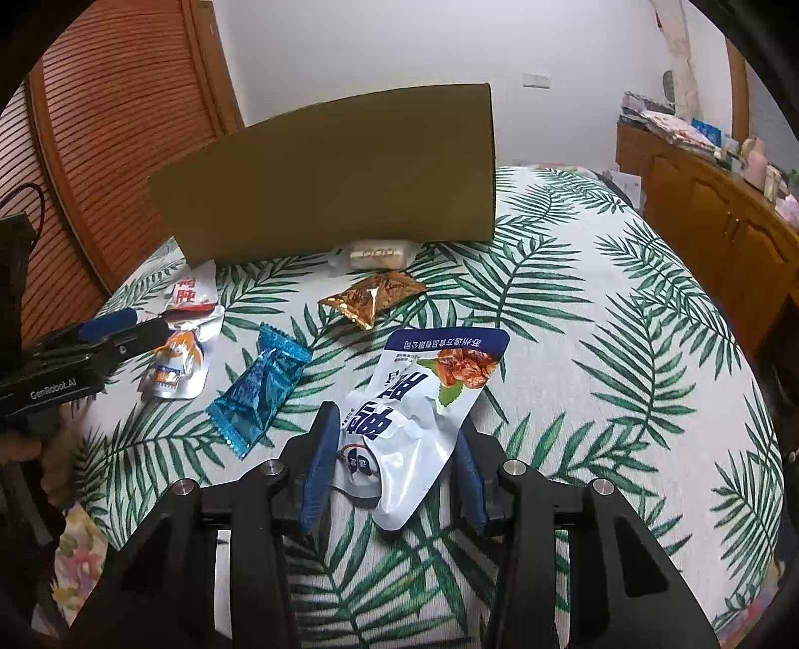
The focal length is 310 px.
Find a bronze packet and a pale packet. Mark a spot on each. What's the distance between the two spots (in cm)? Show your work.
Bronze packet: pixel (375, 295), depth ≈ 17.0 cm
Pale packet: pixel (375, 255), depth ≈ 21.3 cm
Gap in the image plane ≈ 3.4 cm
Depth gap = 21.3 - 17.0 = 4.3 cm
Total distance = √(gap in the image plane² + depth gap²) = √(3.4² + 4.3²) = 5.5 cm
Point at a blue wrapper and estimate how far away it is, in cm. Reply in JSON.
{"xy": [260, 385], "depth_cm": 14.1}
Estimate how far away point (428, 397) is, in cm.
11.1
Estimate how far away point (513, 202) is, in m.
0.280
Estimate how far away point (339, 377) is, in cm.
15.7
